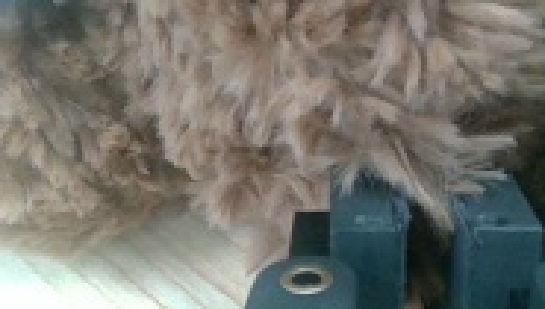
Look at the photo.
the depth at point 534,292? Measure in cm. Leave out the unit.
6.8

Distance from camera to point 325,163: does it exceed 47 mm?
yep

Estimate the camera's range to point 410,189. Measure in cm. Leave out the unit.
8.3

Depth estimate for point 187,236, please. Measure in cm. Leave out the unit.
13.1

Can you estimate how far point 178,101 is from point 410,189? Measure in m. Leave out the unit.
0.038

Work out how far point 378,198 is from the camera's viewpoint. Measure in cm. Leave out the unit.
8.3

